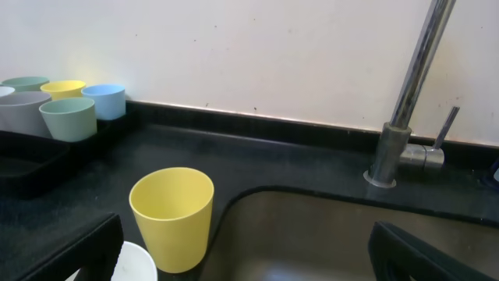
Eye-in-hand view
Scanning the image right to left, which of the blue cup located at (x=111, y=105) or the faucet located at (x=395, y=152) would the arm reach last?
the blue cup
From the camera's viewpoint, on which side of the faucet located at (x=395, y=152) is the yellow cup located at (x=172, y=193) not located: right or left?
right
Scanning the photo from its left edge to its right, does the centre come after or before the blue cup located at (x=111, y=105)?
after
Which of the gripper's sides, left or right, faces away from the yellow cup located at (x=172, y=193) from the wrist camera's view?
right
